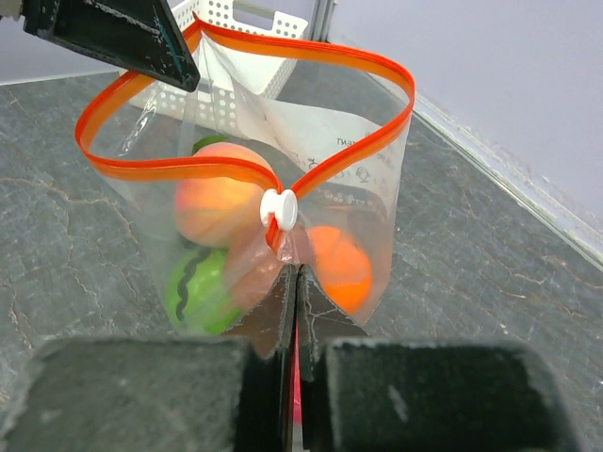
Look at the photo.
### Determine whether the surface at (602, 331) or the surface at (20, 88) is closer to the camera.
The surface at (602, 331)

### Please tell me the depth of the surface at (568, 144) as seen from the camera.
52.9cm

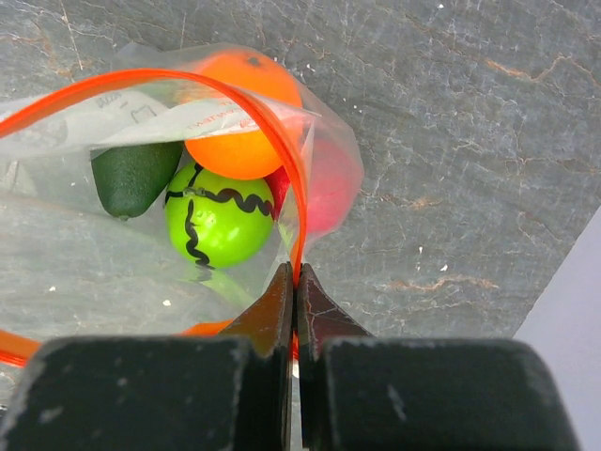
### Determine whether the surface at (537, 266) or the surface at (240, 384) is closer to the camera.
The surface at (240, 384)

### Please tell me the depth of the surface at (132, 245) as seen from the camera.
33.2cm

